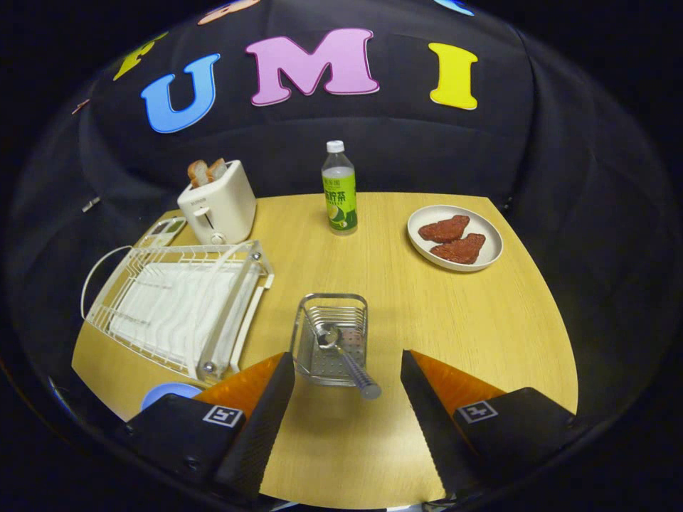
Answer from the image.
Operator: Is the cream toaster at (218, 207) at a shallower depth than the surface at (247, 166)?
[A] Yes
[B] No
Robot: A
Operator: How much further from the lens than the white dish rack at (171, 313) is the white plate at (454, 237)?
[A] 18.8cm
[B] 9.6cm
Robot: B
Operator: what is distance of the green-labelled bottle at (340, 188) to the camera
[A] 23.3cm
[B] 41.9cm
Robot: B
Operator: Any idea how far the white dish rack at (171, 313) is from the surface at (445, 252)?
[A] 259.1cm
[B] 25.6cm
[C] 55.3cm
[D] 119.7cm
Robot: C
